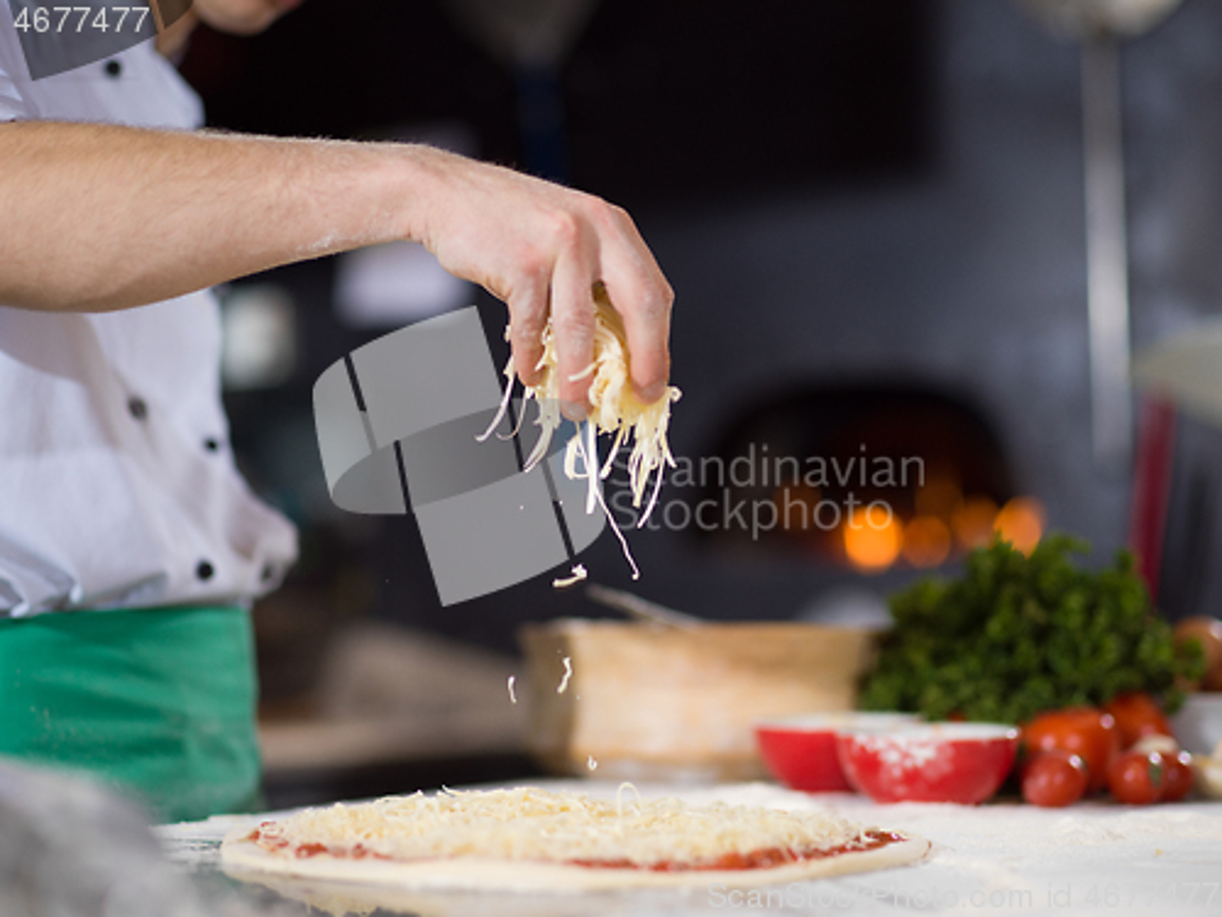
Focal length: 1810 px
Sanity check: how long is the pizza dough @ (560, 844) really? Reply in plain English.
13.3 inches or so.
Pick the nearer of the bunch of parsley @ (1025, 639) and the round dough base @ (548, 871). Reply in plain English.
Going with the round dough base.
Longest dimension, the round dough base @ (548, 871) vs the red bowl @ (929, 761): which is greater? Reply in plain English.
The round dough base is the larger one.
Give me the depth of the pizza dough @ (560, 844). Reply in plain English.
Roughly 33.7 inches from the viewpoint.
